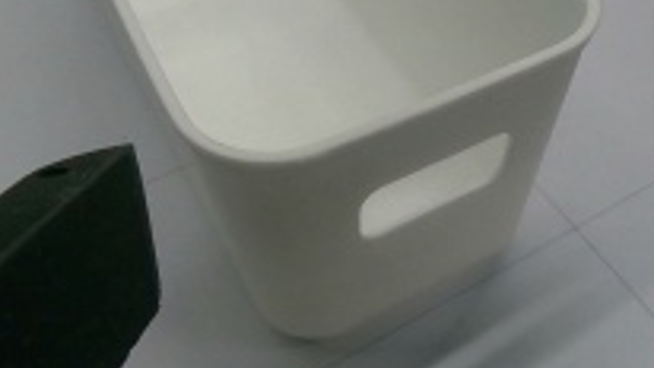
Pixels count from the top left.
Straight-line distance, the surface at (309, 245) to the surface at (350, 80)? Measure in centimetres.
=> 12.9 centimetres
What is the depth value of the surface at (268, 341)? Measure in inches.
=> 8.3 inches
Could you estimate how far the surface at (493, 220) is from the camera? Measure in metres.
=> 0.193 metres
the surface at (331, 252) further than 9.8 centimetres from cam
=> yes
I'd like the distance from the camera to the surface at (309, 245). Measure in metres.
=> 0.157 metres
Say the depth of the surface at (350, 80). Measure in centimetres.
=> 27.3 centimetres
